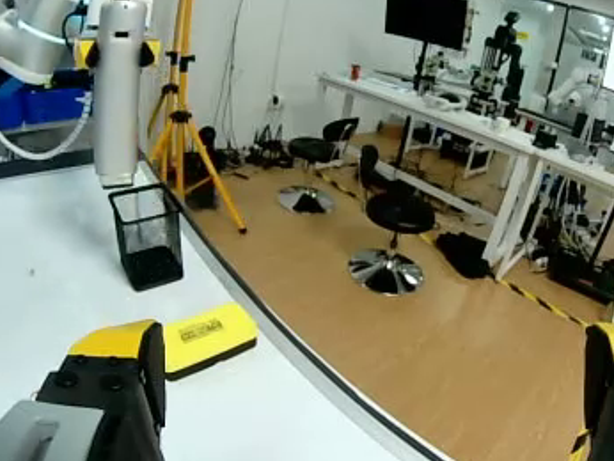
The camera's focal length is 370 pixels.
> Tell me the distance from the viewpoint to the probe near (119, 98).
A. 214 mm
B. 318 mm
B. 318 mm
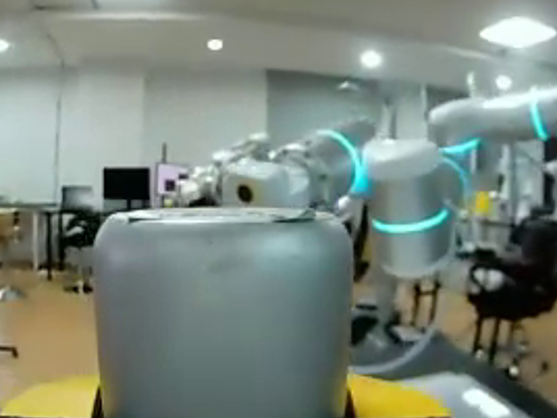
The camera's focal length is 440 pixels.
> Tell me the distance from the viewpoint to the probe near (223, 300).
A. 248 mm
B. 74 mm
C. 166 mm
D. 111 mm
B. 74 mm
